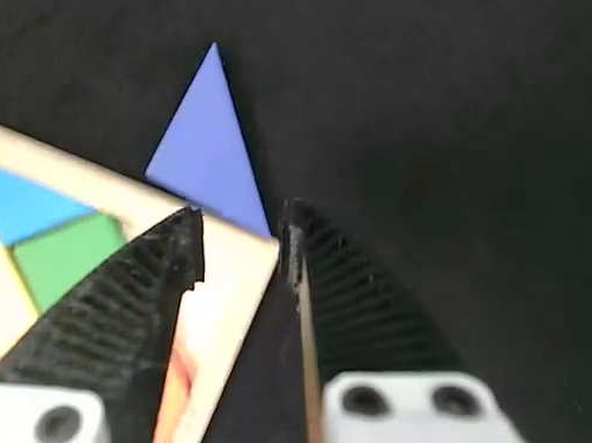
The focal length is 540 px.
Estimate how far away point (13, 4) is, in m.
0.176
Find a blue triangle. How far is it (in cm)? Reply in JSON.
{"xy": [201, 162], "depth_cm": 17.8}
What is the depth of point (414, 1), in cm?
17.9
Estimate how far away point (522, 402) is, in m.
0.202
